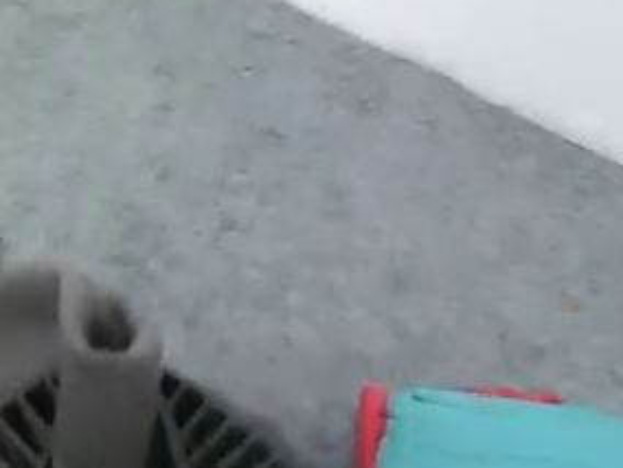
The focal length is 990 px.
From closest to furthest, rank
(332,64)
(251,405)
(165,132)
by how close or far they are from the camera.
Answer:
(251,405) < (165,132) < (332,64)

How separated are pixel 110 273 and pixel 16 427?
315mm

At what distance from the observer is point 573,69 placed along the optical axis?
0.559m

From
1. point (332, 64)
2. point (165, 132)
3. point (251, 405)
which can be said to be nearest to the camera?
point (251, 405)

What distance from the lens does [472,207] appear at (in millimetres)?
533

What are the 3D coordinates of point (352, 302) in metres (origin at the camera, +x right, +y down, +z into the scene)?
(0.019, 0.032, 0.472)

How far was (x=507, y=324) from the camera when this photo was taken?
50.3 centimetres

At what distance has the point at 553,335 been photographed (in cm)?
51.0

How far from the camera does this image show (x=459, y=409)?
416 mm

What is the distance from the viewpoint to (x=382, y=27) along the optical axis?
566 mm

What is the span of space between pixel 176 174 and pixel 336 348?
11.1 centimetres

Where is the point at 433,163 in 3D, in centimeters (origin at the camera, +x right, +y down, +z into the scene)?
(6.4, -3.8, 53.8)

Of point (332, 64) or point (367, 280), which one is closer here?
point (367, 280)

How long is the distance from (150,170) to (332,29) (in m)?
0.157

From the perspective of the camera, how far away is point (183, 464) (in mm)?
110

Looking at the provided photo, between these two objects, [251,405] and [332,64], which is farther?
[332,64]

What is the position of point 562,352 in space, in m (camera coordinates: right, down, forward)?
(0.123, 0.058, 0.507)

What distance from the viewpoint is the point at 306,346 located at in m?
0.449

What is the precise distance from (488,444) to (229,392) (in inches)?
4.25

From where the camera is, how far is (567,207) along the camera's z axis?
1.836ft

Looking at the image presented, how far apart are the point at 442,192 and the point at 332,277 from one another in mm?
91

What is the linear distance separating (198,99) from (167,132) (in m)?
0.029
